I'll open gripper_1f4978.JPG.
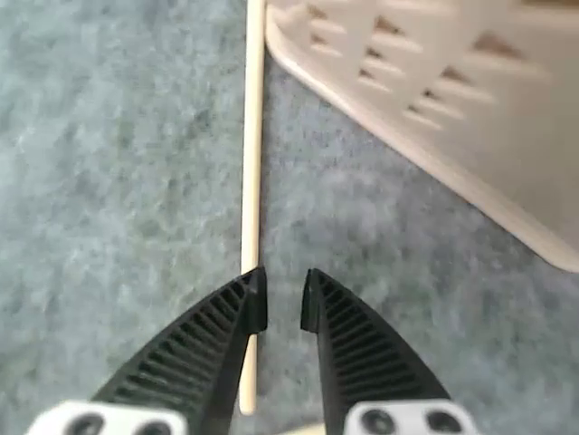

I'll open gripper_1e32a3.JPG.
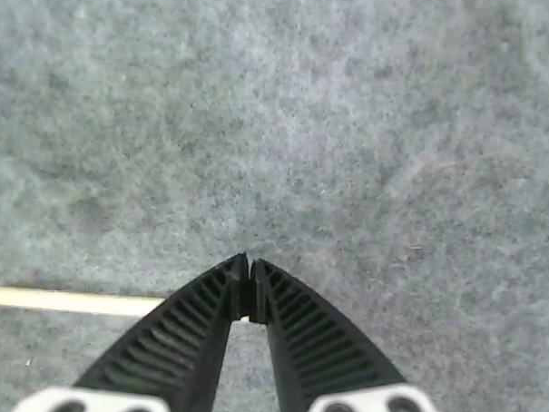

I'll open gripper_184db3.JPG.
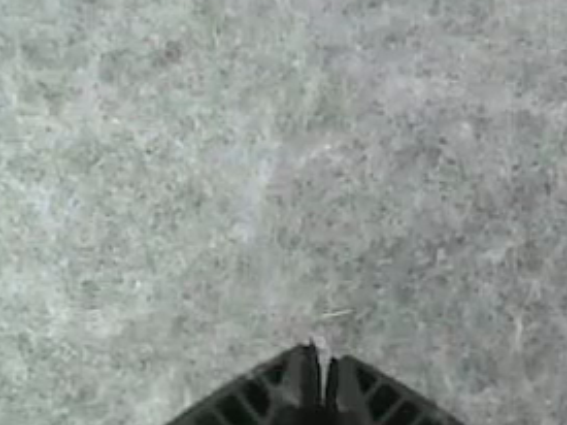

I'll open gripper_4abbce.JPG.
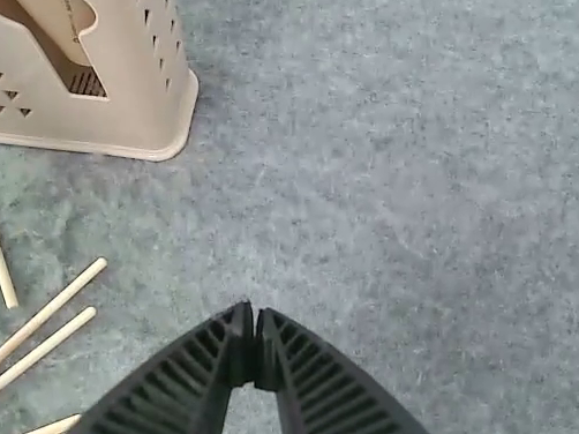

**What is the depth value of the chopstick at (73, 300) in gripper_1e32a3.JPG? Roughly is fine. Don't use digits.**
one hundred thirty-eight millimetres

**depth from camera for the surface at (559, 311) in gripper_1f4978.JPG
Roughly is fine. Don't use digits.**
one hundred forty-one millimetres

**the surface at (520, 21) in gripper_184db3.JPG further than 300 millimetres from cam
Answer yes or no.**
no

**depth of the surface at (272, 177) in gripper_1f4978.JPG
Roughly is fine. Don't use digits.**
one hundred forty-five millimetres

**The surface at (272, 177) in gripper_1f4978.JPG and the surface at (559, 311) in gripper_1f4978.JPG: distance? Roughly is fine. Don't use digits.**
one hundred nine millimetres

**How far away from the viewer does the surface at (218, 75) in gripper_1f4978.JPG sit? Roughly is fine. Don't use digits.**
one hundred forty-five millimetres

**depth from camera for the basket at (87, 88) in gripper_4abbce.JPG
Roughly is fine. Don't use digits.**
two hundred seventy-one millimetres

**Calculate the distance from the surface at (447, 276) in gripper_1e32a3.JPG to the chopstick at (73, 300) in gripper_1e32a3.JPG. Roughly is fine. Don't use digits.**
one hundred twenty-five millimetres

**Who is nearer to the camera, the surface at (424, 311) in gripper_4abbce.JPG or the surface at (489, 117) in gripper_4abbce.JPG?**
the surface at (424, 311) in gripper_4abbce.JPG

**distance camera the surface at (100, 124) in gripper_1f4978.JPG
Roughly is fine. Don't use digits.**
one hundred forty-nine millimetres

